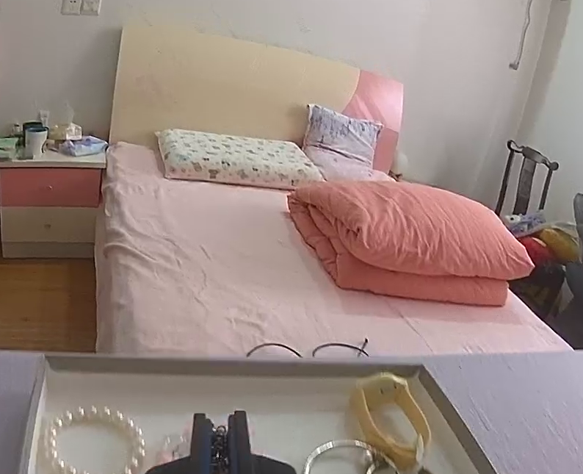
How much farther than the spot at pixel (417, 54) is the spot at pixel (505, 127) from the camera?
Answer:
46 centimeters
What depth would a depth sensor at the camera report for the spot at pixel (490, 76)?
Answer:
262 centimeters
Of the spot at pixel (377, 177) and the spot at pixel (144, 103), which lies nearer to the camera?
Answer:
The spot at pixel (144, 103)
